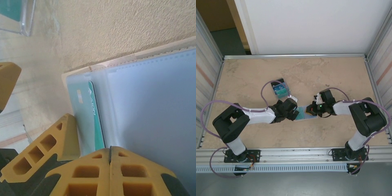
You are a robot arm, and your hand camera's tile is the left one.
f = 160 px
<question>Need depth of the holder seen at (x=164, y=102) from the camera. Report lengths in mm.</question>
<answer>Depth: 69 mm.</answer>
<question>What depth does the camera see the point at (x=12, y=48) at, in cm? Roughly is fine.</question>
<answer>36 cm, roughly.</answer>
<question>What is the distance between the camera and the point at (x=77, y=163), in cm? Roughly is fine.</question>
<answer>Estimated at 7 cm.</answer>
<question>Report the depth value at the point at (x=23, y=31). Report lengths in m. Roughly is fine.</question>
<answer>That's 0.22 m.</answer>
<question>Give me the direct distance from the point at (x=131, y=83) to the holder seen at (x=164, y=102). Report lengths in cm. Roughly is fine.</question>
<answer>Around 2 cm.</answer>
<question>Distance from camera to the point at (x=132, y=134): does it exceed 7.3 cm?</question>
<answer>Yes.</answer>
